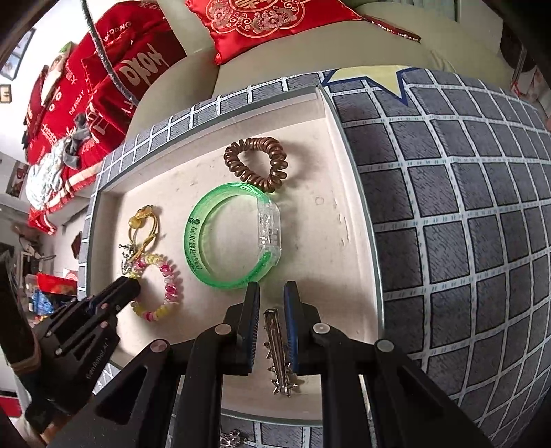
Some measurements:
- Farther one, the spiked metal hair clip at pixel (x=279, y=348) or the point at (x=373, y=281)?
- the spiked metal hair clip at pixel (x=279, y=348)
